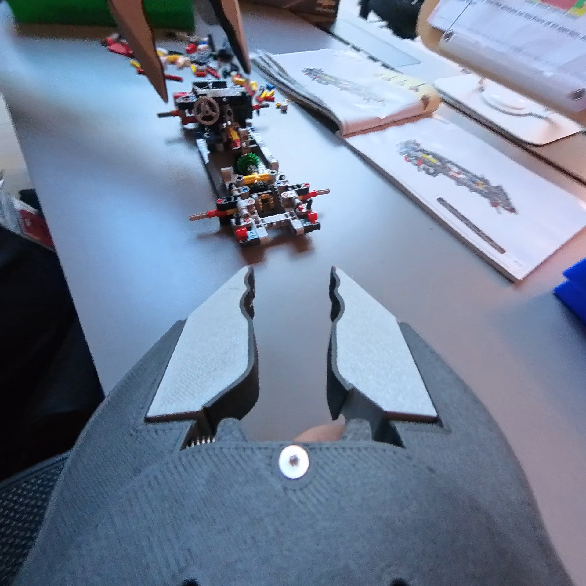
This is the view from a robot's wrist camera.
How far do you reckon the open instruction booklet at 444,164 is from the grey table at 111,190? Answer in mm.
379 mm.
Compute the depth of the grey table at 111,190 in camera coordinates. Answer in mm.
231 mm.
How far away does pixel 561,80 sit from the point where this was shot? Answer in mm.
307 mm.
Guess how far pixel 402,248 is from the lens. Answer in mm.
238 mm.
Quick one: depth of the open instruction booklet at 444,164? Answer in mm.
314 mm.
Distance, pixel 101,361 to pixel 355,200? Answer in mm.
261 mm.
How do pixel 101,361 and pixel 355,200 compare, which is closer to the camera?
Pixel 101,361.
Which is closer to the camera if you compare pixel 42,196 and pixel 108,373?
Pixel 108,373.
